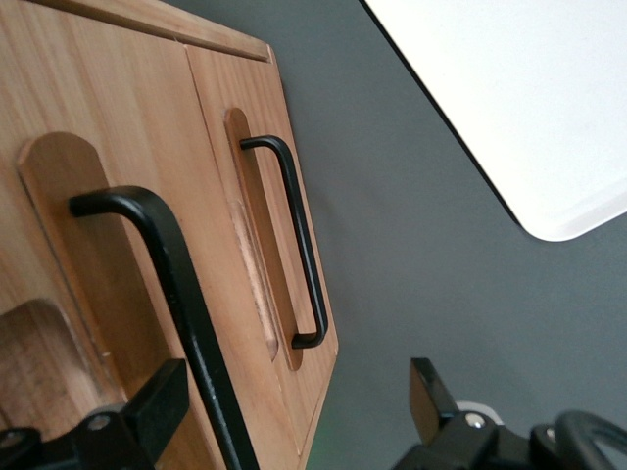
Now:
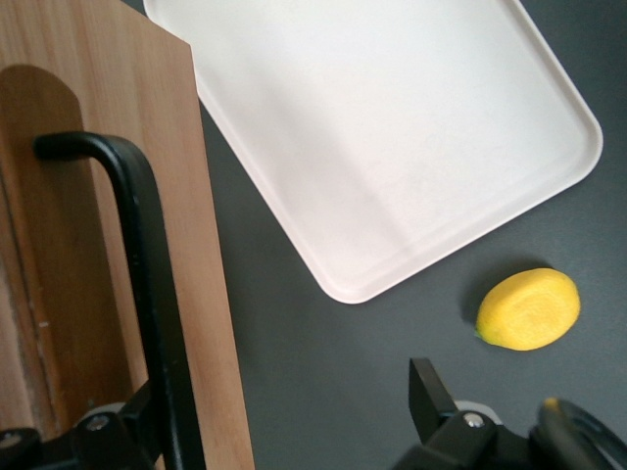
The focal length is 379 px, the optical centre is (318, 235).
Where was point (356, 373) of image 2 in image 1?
[545, 310]
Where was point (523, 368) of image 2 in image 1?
out of view
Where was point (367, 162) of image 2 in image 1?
[586, 83]
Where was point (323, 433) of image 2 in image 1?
[503, 368]
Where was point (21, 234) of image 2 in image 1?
moved
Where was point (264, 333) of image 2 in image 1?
[443, 277]
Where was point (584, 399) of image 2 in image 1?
out of view
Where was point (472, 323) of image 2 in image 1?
out of view
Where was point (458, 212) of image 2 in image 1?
out of view
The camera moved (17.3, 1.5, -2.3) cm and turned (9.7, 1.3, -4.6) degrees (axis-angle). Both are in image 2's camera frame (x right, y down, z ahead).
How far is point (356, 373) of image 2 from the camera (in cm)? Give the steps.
In image 1: (545, 310)
Lens distortion: small
Corrected for the turn = (545, 310) rotated by (-9.7, -1.3, 4.6) degrees = (536, 397)
Parallax in x = 536 - 356 = 180 px
Pixels from centre = 536 - 318 = 218 px
Depth = (focal length * move right - pixels from centre * move ahead) / parallax = (379 * 17.3 - 218 * (-2.3)) / 180 = (6556.7 - (-501.4)) / 180 = 7058.1 / 180 = 39.2 cm
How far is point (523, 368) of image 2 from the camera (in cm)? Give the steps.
In image 1: out of view, so can't triangulate
Estimated depth ≈ 34.7 cm
